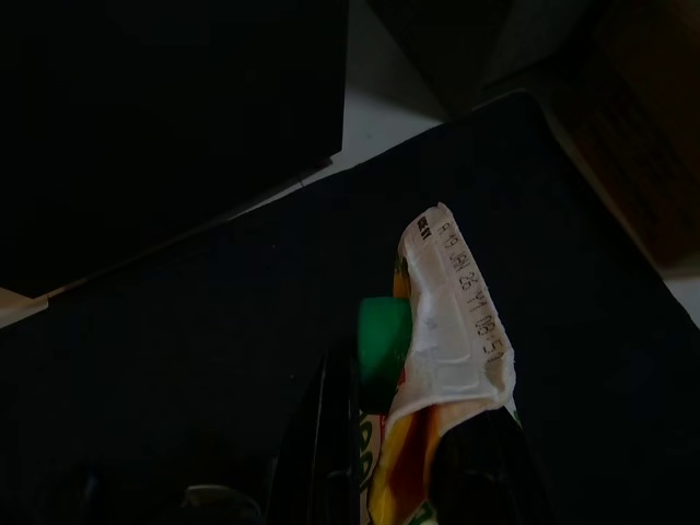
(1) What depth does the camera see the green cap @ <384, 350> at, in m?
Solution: 0.092 m.
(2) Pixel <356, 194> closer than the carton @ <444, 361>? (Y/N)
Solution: N.
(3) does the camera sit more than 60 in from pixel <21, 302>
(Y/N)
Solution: N.
